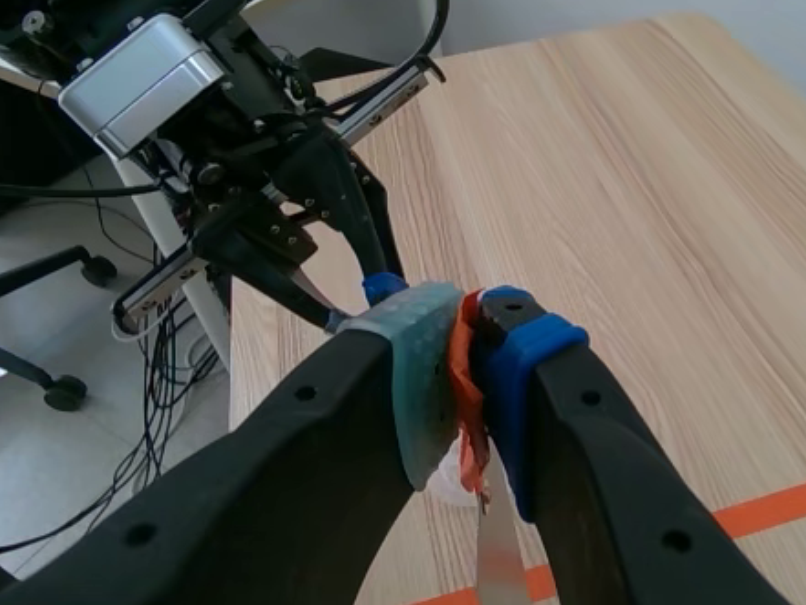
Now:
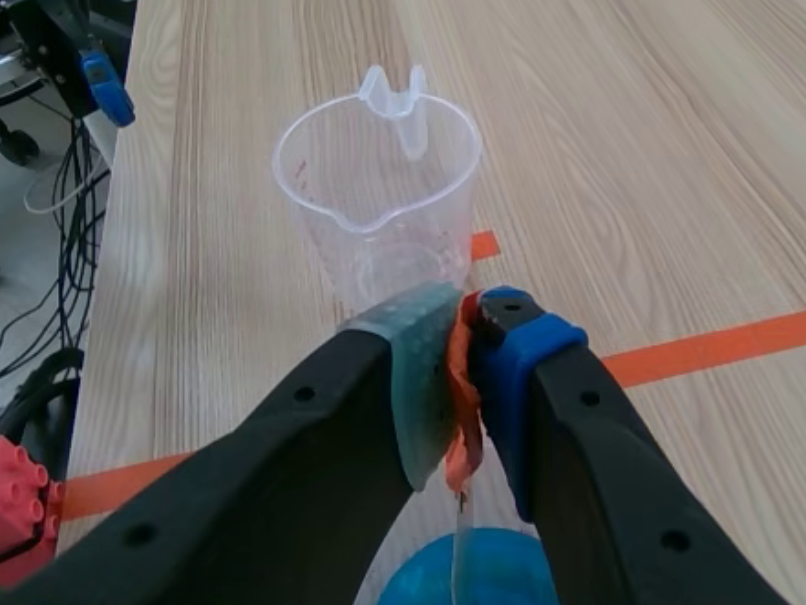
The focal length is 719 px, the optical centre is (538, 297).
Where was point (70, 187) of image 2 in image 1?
[153, 317]
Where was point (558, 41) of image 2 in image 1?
[592, 220]
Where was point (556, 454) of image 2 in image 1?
on the gripper
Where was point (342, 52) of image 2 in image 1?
[409, 242]
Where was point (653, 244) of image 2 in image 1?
[683, 421]
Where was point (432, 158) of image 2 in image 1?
hidden
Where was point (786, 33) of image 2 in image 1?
[791, 199]
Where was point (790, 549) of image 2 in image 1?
out of view
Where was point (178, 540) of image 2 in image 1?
on the gripper
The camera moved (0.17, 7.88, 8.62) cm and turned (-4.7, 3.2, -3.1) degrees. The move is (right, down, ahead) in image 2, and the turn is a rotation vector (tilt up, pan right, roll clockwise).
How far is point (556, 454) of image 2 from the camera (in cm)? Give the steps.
Same point in image 1: it moves with the camera, so can't triangulate
Estimated depth ≈ 8.9 cm
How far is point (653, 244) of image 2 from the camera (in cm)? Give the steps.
Same point in image 1: (683, 421)
Lens distortion: small
Corrected for the turn = (683, 421) rotated by (4.7, -3.2, 3.1) degrees = (635, 367)
Disparity in y = 367 − 244 = 123 px
Pixels from centre = 367 − 297 = 70 px
Depth = (focal length × move down − pixels from centre × move ahead) / disparity = (719 × 7.88 − 70 × 8.62) / 123 = (5665.72 − 603.4) / 123 = 5062.32 / 123 = 41.2 cm
